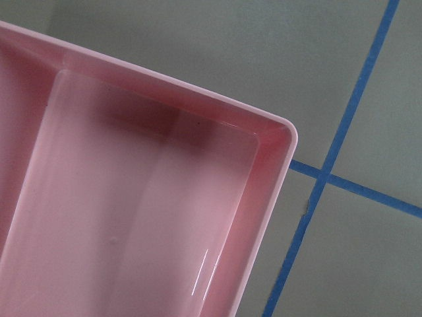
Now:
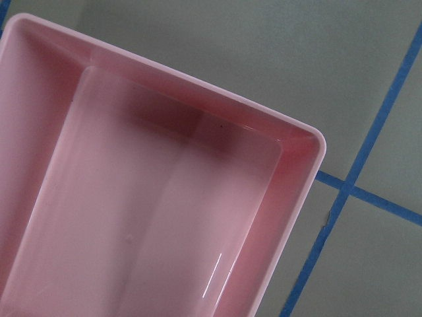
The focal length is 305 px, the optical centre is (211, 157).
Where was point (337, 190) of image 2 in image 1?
[315, 179]
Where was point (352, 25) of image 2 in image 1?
[319, 18]
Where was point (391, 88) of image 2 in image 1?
[360, 78]
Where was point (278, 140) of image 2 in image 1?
[255, 133]
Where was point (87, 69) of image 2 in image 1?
[60, 72]
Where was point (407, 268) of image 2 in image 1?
[385, 249]
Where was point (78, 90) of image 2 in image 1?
[52, 94]
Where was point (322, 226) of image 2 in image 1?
[302, 215]
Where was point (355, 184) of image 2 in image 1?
[331, 172]
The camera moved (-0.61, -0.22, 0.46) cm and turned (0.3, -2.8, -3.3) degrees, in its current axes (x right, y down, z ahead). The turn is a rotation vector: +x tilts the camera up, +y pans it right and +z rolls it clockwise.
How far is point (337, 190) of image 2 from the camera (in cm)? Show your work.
Match in image 1: (315, 179)
Lens distortion: small
Corrected for the turn = (315, 179) rotated by (-0.3, 2.8, 3.3) degrees = (330, 188)
Disparity in x = 330 - 337 = -7 px, too small to triangulate
Depth ~ 31.6 cm
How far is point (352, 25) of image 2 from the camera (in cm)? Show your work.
Match in image 1: (319, 18)
Lens distortion: small
Corrected for the turn = (319, 18) rotated by (-0.3, 2.8, 3.3) degrees = (344, 24)
Disparity in x = 344 - 352 = -8 px, too small to triangulate
Depth ~ 30.7 cm
